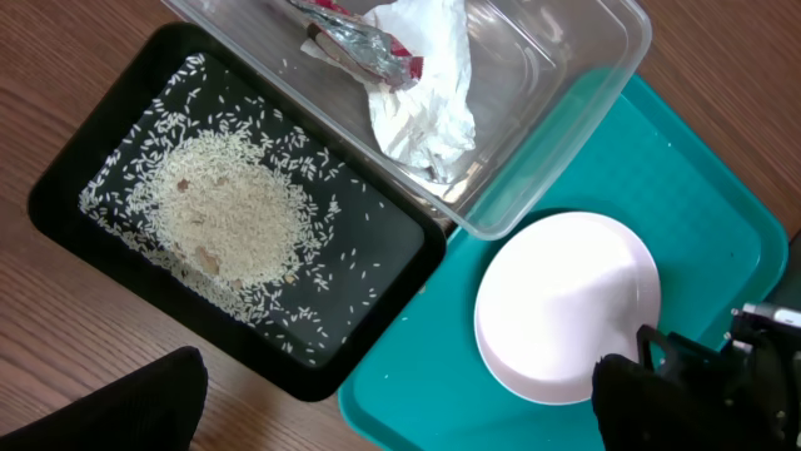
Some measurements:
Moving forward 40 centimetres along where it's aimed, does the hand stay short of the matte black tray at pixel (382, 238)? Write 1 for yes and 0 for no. 0
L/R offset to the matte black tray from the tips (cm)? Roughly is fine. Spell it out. Left by two centimetres.
